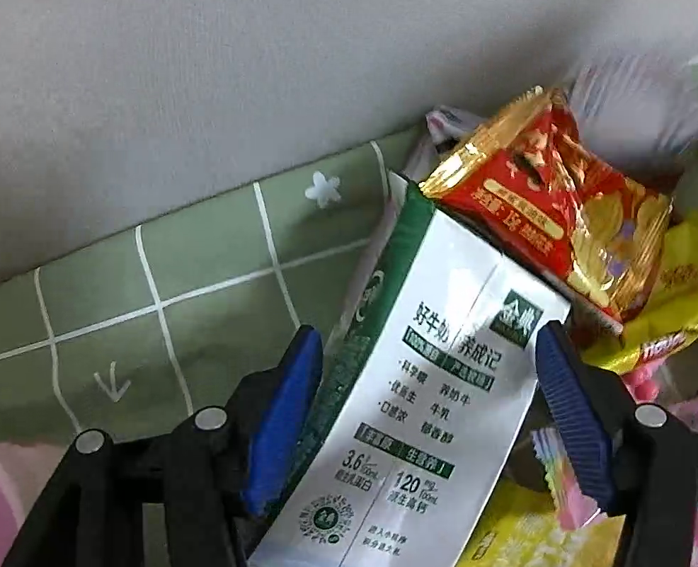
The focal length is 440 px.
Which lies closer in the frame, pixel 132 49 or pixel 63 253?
pixel 132 49

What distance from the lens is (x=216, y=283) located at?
147 mm

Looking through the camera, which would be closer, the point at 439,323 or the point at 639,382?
the point at 439,323

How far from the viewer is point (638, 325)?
122 millimetres

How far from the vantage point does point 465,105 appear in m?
0.151

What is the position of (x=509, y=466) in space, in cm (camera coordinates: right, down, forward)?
(5.4, 6.8, 14.0)

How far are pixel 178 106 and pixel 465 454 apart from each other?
0.119 meters

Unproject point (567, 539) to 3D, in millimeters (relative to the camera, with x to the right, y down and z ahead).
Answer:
(73, 97, 124)

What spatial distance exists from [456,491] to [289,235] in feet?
0.327

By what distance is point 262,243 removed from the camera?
5.95 inches

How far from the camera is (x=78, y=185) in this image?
11.1cm

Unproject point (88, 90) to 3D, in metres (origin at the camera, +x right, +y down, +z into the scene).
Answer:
(-0.066, -0.043, 0.085)

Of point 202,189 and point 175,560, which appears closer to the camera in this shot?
point 175,560

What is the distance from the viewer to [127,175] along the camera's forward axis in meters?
0.117

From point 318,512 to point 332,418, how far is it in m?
0.024

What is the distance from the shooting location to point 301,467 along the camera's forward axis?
99mm

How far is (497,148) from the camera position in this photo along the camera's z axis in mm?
118

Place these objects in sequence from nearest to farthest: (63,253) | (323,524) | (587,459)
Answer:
(587,459), (323,524), (63,253)

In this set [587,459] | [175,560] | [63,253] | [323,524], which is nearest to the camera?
[175,560]

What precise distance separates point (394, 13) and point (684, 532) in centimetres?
13.1

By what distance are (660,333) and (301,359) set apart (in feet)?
0.383

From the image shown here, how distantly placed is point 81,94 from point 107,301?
0.248 ft

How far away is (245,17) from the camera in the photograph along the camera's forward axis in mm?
87
